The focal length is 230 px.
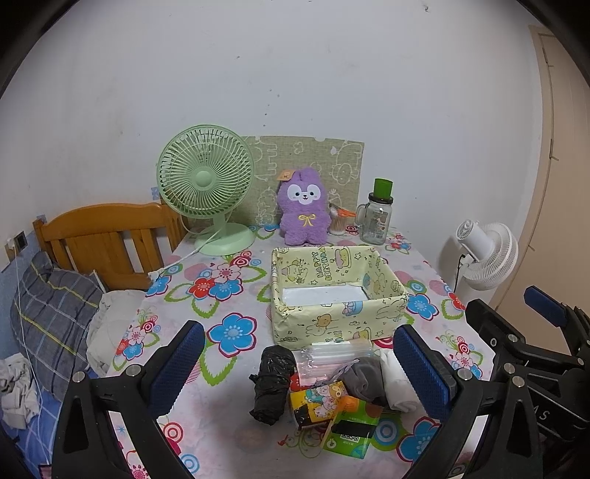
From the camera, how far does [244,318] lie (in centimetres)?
38.9

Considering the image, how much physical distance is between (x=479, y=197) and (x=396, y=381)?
937 millimetres

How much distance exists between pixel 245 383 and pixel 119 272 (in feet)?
2.678

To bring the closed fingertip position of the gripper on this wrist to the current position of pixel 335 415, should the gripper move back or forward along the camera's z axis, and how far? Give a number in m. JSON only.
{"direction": "forward", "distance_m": 0.077}

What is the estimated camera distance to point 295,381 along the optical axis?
286 mm

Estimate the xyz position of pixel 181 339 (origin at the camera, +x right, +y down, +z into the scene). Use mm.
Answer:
(-51, 36, 85)

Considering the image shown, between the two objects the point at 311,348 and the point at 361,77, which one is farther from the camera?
the point at 361,77

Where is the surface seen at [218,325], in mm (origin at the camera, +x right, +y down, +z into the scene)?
(-139, 119, 367)

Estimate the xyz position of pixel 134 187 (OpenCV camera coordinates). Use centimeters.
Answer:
(-55.9, -24.1, 60.2)

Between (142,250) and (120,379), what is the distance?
817mm

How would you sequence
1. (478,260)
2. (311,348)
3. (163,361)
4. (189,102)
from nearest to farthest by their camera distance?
(163,361) < (311,348) < (189,102) < (478,260)

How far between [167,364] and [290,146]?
2.145ft

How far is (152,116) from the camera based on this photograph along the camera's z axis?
0.494m

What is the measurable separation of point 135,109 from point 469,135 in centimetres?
119.0

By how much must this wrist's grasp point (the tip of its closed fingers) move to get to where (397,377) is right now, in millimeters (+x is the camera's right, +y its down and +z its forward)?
(126, 116, 106)

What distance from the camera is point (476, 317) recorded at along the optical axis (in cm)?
10.9

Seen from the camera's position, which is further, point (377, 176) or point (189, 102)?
point (377, 176)

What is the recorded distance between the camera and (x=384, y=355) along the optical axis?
0.271 meters

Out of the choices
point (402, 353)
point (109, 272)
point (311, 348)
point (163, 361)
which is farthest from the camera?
point (109, 272)

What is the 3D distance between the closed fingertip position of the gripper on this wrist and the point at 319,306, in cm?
16.1

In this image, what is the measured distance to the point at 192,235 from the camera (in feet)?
2.145

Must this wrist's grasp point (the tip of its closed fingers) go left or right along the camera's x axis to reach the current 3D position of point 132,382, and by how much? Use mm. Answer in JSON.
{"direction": "left", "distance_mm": 58}

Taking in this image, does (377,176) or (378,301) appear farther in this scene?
(377,176)

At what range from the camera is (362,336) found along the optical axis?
13.18 inches

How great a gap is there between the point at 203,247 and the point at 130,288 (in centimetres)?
52.3

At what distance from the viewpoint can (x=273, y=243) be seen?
0.627 m

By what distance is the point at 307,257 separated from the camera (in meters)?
0.426
